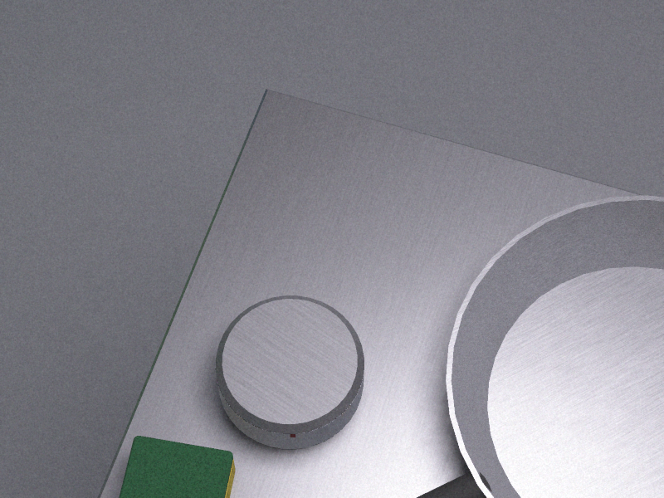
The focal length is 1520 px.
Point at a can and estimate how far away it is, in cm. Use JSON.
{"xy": [290, 372], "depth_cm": 86.2}
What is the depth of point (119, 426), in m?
1.537
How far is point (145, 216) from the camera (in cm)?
164.5
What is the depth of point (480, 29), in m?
1.756
